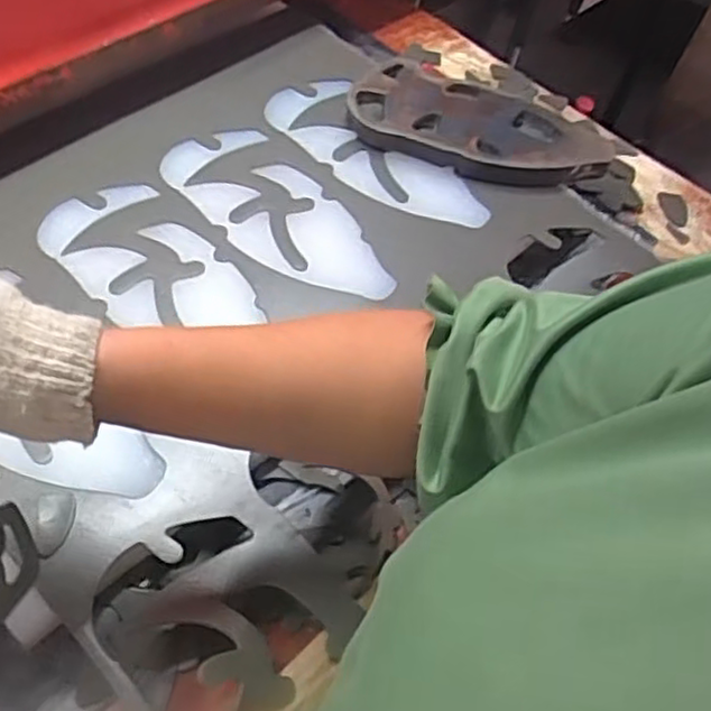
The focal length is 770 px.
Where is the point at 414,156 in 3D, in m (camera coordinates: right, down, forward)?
(0.052, -0.182, 0.726)

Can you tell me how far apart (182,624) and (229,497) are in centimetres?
8.7

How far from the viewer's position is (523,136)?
0.752 m

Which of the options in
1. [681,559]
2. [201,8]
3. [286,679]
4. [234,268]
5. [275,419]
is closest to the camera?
[681,559]

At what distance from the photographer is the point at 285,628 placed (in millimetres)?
461

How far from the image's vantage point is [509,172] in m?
0.721

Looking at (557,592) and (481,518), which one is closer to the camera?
(557,592)

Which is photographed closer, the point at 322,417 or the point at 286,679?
the point at 322,417

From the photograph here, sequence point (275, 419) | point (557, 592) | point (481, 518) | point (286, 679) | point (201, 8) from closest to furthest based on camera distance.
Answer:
point (557, 592) → point (481, 518) → point (275, 419) → point (286, 679) → point (201, 8)

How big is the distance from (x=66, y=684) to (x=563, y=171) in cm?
59.1

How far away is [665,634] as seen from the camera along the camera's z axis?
227mm

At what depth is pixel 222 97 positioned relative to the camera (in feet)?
2.451

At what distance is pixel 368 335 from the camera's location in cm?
39.3

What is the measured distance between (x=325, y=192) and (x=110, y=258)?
0.204 metres

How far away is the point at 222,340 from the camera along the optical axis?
0.374 meters

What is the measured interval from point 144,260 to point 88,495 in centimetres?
21.0

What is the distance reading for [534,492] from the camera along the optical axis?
0.309 metres

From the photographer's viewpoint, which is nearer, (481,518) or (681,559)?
(681,559)

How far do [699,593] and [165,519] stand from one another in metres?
0.338

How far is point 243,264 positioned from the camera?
2.046 ft

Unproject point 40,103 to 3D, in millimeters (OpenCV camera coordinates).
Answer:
(-266, -211, 640)

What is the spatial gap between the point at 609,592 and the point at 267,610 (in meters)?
0.267

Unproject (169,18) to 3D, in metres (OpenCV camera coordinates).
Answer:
(-0.166, -0.297, 0.686)
